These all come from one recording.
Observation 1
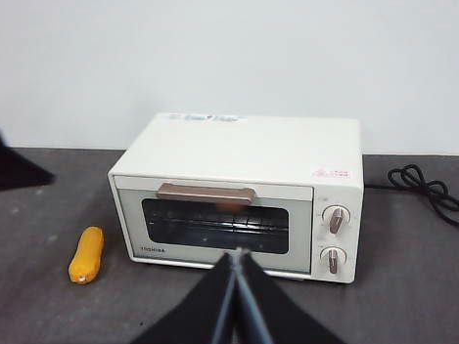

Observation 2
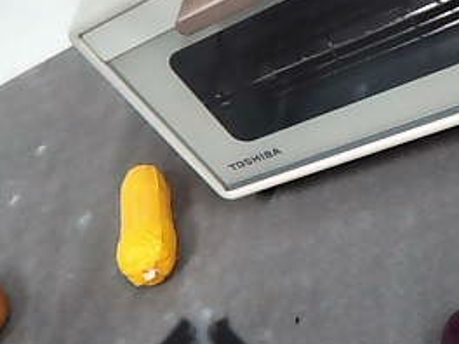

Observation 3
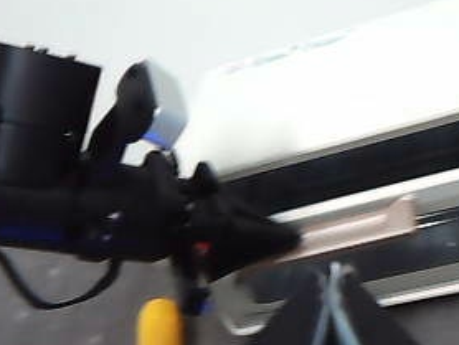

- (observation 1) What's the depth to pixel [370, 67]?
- 92.3 cm
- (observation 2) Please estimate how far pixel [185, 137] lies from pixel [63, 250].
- 22.7 cm
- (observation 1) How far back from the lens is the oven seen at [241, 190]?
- 59.8 cm
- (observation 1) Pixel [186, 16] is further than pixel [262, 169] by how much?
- 31.4 cm
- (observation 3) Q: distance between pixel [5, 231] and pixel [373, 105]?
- 27.6 cm
